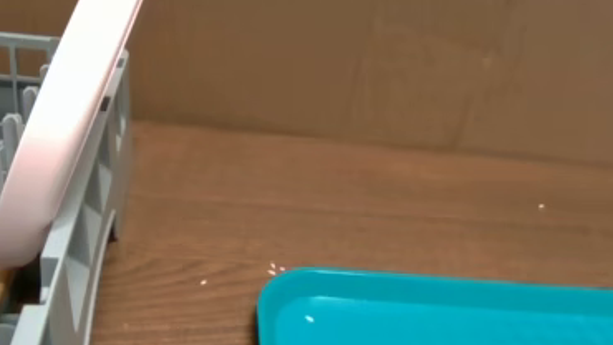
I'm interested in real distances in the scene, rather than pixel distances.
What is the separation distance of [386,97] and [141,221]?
327mm

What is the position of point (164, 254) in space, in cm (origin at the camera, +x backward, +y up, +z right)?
(-39.2, -6.1, -10.6)

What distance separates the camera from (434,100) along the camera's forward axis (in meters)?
0.640

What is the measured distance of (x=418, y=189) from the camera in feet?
1.855

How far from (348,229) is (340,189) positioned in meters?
0.071

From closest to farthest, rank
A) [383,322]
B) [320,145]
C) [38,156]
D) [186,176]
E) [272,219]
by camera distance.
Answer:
[38,156], [383,322], [272,219], [186,176], [320,145]

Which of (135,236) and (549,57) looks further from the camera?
(549,57)

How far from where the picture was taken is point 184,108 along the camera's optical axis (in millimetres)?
600

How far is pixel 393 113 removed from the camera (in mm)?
640

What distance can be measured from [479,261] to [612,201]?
0.255 metres

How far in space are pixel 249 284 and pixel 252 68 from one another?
0.283m

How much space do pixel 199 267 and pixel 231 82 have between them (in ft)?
0.873

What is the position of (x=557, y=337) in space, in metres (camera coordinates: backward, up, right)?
(-0.388, -0.117, 0.176)

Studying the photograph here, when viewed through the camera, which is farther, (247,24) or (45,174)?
(247,24)

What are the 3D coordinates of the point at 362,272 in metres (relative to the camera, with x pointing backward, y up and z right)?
(-0.386, -0.072, 0.039)

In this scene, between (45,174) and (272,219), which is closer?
(45,174)

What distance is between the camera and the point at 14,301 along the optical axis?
0.918ft

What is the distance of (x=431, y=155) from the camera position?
65.3 centimetres

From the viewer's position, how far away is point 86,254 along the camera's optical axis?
0.903 feet

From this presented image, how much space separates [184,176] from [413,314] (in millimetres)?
246

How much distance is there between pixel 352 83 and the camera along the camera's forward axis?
2.014 feet

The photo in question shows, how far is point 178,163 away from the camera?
0.525 metres

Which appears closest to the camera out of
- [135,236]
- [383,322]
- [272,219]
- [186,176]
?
[383,322]
